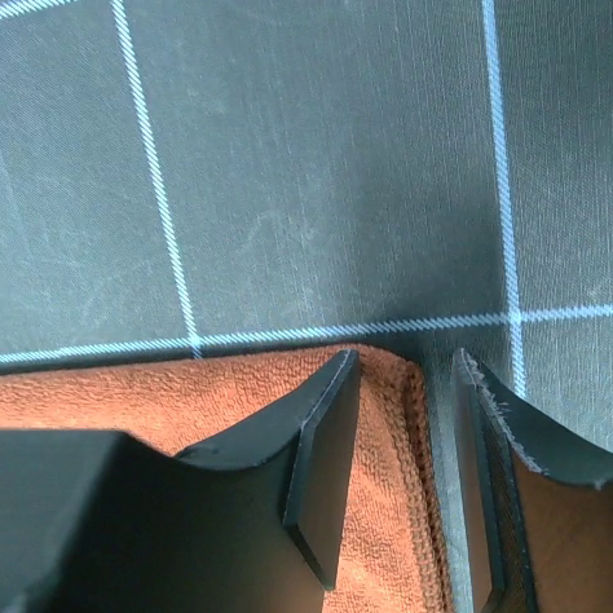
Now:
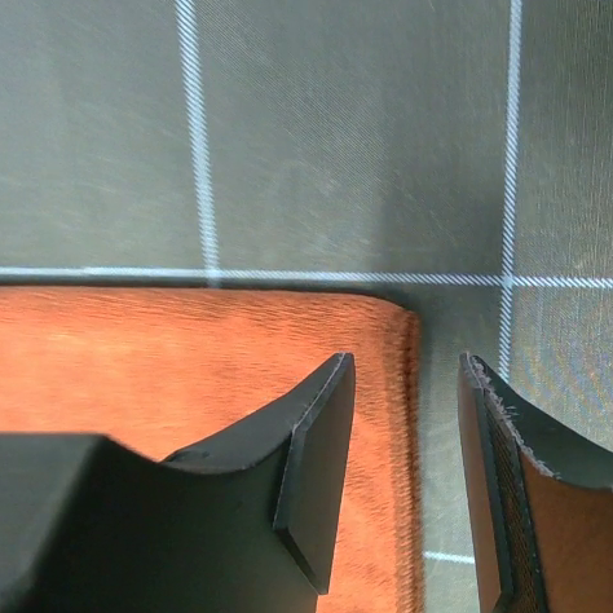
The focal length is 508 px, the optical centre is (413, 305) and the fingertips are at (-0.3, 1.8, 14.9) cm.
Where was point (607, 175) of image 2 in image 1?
[612, 190]
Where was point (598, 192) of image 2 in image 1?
[604, 209]
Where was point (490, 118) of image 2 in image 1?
[475, 142]
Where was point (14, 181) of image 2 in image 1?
out of view
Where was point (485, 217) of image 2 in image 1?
[482, 250]
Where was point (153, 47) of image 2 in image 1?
[103, 108]
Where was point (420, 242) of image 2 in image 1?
[415, 285]
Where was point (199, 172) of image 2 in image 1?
[168, 235]
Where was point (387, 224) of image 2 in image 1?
[375, 269]
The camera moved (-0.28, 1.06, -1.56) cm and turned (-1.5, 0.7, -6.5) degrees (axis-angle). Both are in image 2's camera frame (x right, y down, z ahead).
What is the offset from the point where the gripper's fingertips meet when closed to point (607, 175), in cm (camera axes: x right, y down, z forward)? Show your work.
In image 1: (612, 190)
Lens distortion: small
Without the rotation = (612, 190) rotated by (1.5, -0.7, 6.5) degrees = (618, 200)
Shift in y = 200 - 175 = 25 px
Pixels from centre = 200 - 305 = -105 px
Depth = (focal length * move down - pixels from centre * move ahead) / shift = (508 * 1.06 - (-105) * (-1.56)) / 25 = (538.48 - 163.8) / 25 = 374.68 / 25 = 15.0 cm
Right of the camera = (x - centre x) * depth / focal length = (607 - 413) * 15.0 / 508 = 5.7 cm
Down from the camera = (y - centre y) * depth / focal length = (175 - 305) * 15.0 / 508 = -3.8 cm
From the fingertips = (right, down, depth) - fingertips = (5.7, -3.8, 15.0) - (-0.3, 1.8, 14.9) = (6.0, -5.6, 0.1) cm
Between the fingers? no
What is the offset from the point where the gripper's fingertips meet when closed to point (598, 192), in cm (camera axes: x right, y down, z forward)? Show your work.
In image 1: (604, 209)
Lens distortion: small
Without the rotation = (604, 209) rotated by (1.5, -0.7, 6.5) degrees = (608, 218)
Shift in y = 218 - 192 = 26 px
Pixels from centre = 218 - 305 = -87 px
Depth = (focal length * move down - pixels from centre * move ahead) / shift = (508 * 1.06 - (-87) * (-1.56)) / 26 = (538.48 - 135.72) / 26 = 402.76 / 26 = 15.5 cm
Right of the camera = (x - centre x) * depth / focal length = (598 - 413) * 15.5 / 508 = 5.6 cm
Down from the camera = (y - centre y) * depth / focal length = (192 - 305) * 15.5 / 508 = -3.4 cm
From the fingertips = (right, down, depth) - fingertips = (5.6, -3.4, 15.5) - (-0.3, 1.8, 14.9) = (5.9, -5.2, 0.6) cm
Between the fingers? no
